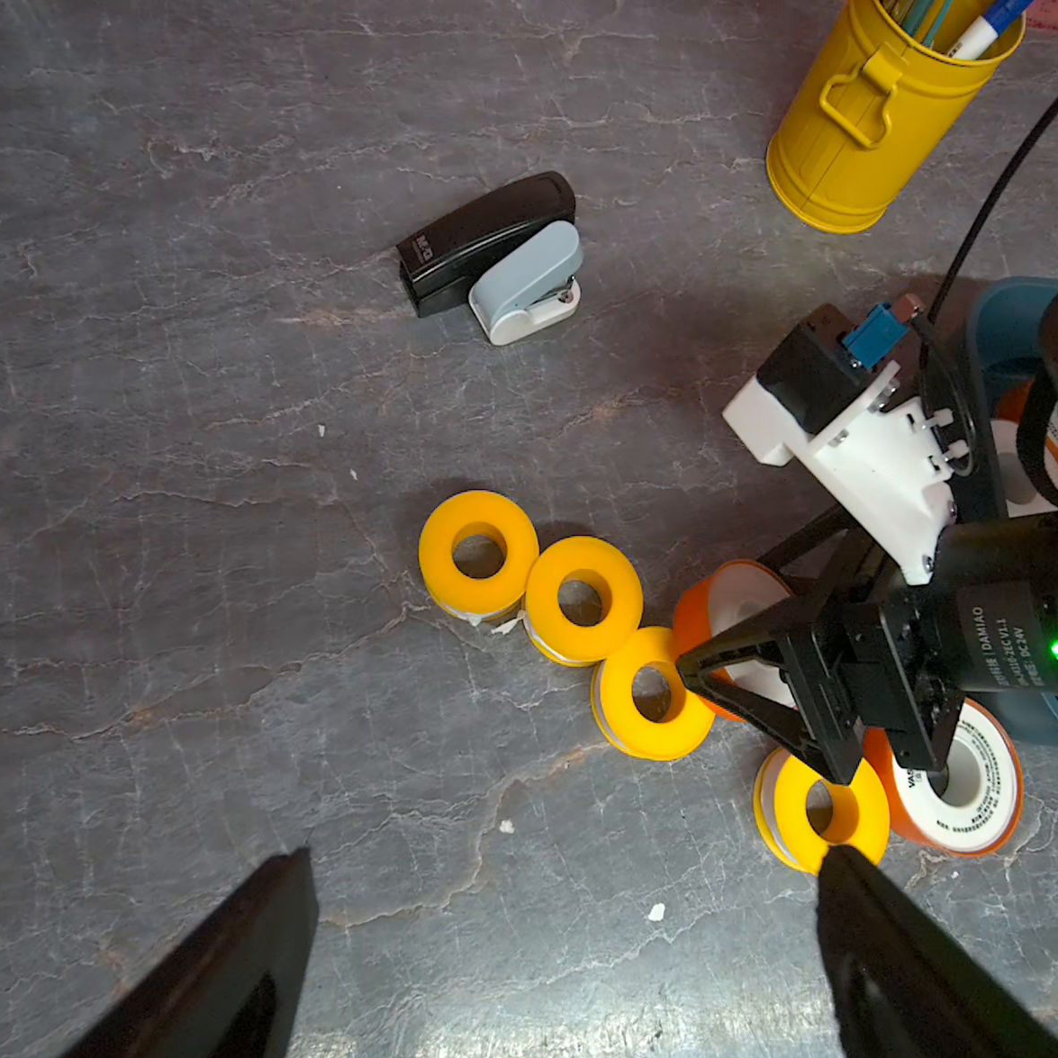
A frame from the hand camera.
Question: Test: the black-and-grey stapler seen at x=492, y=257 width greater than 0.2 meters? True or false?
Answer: false

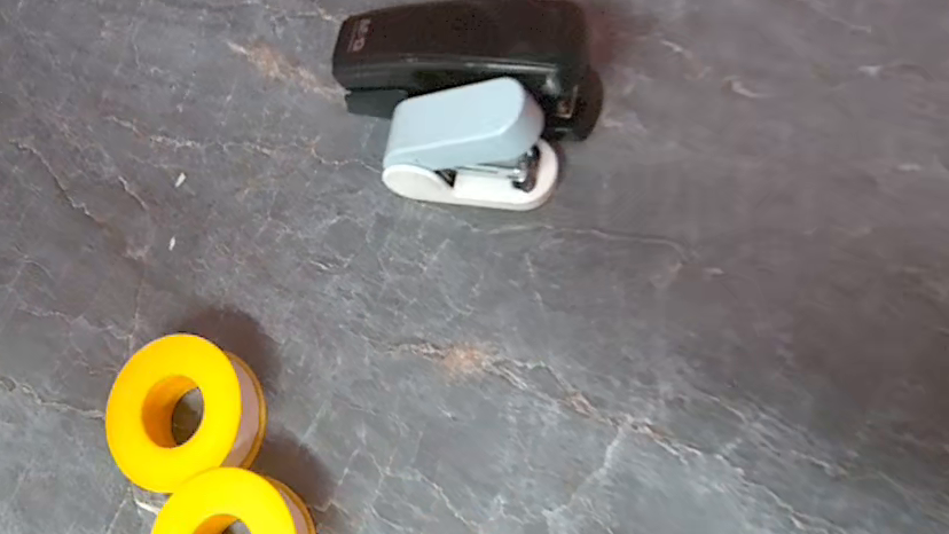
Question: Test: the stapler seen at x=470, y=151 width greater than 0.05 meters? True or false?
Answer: true

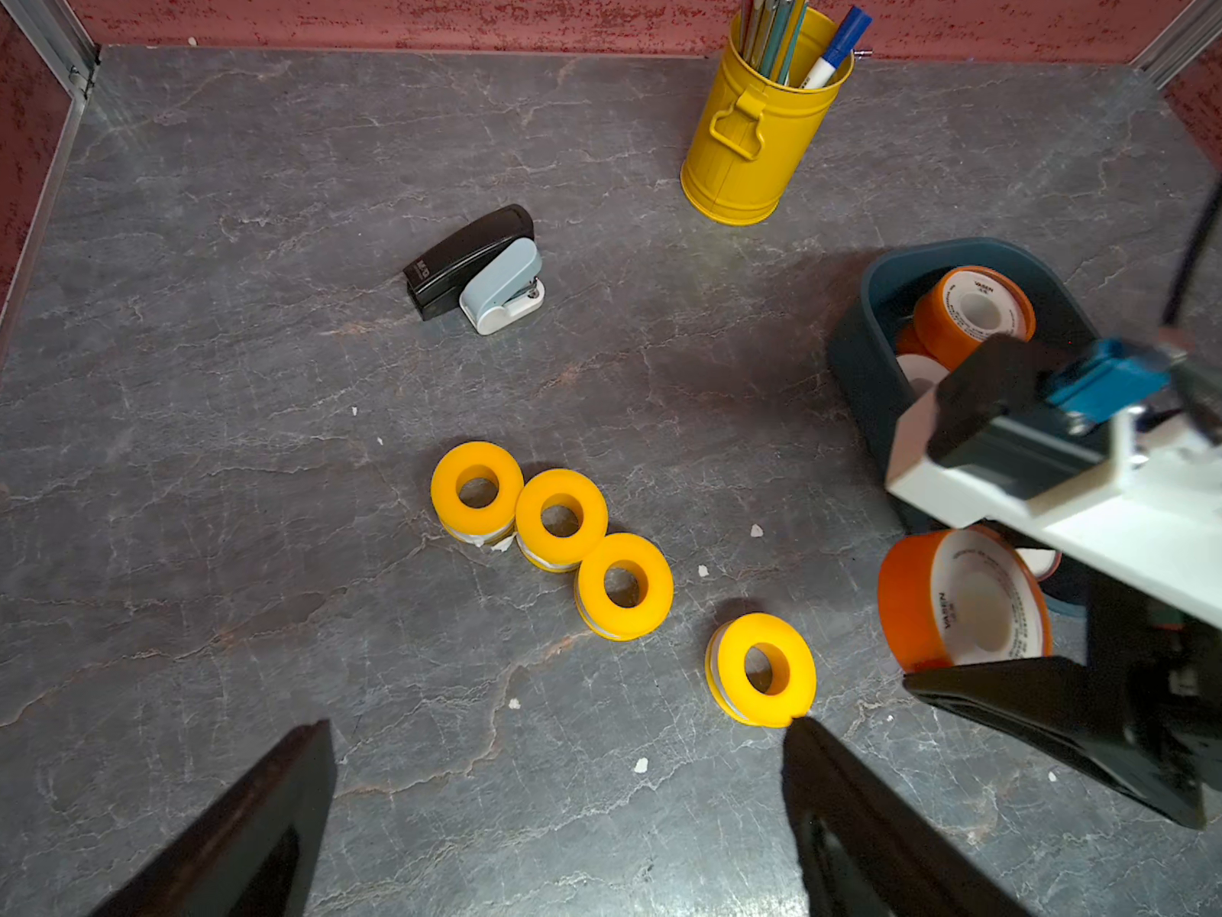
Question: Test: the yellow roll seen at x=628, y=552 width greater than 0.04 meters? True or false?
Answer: true

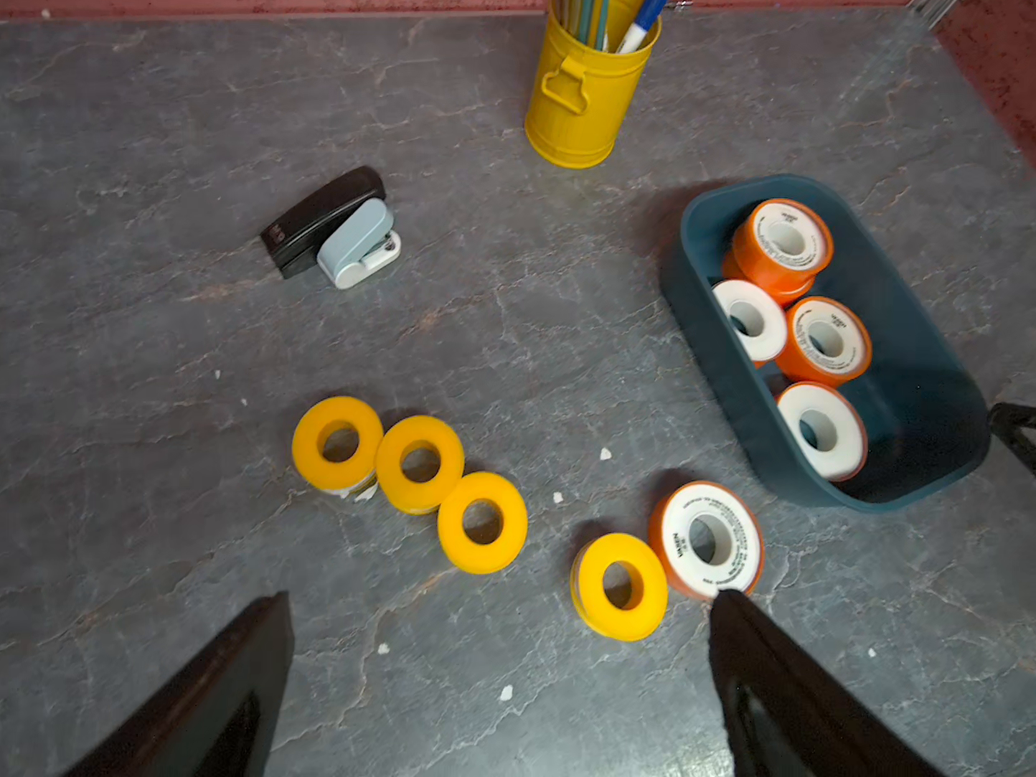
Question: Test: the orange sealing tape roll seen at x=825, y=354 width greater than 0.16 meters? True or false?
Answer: false

